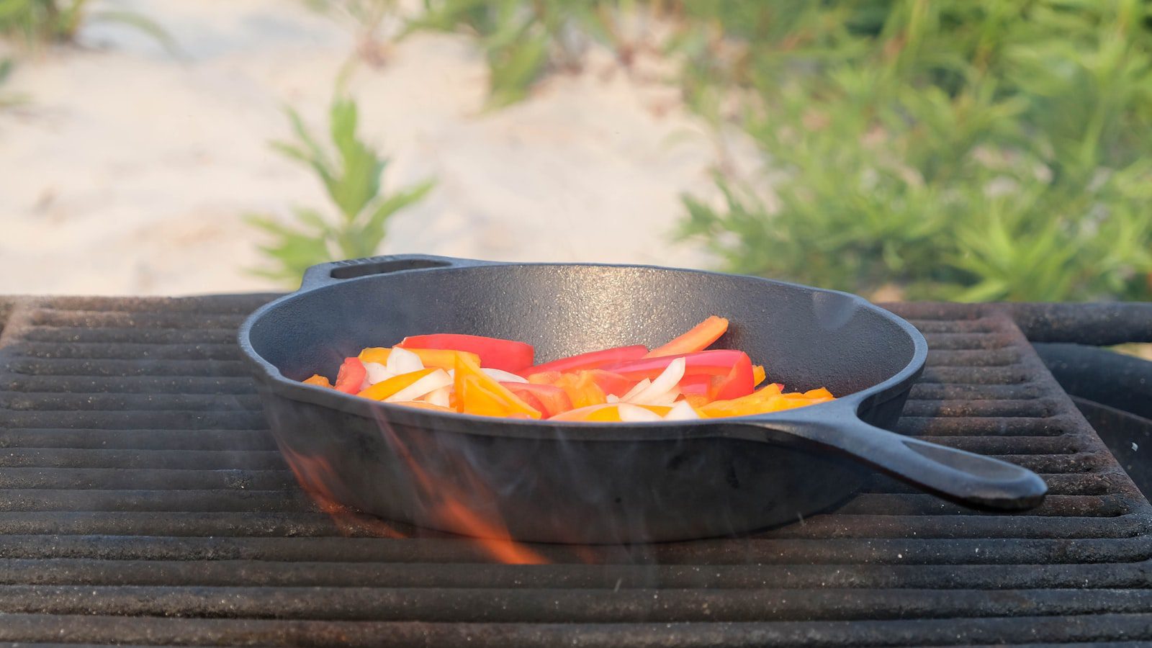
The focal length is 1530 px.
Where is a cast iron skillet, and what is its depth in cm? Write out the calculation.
Position in the image: (597, 456)
Opposite edges: (257, 376), (1040, 479)
Span in the image = √((1040 - 257)² + (479 - 376)²) = 790 px
Real span ≈ 30.1 cm
Depth = focal length × real span / span in the image = 1530 × 30.1 / 790 = 58.3 cm
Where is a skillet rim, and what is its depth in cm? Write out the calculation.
Position in the image: (570, 428)
Opposite edges: (259, 376), (910, 381)
Span in the image = √((910 - 259)² + (381 - 376)²) = 651 px
Real span ≈ 23.5 cm
Depth = focal length × real span / span in the image = 1530 × 23.5 / 651 = 55.2 cm
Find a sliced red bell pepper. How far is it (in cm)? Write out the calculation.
Position in the image: (697, 367)
Opposite edges: (608, 367), (754, 376)
Span in the image = √((754 - 608)² + (376 - 367)²) = 146 px
Real span ≈ 6.6 cm
Depth = focal length × real span / span in the image = 1530 × 6.6 / 146 = 69.2 cm
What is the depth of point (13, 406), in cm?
73.5
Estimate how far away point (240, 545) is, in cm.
61.8
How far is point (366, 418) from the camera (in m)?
0.559
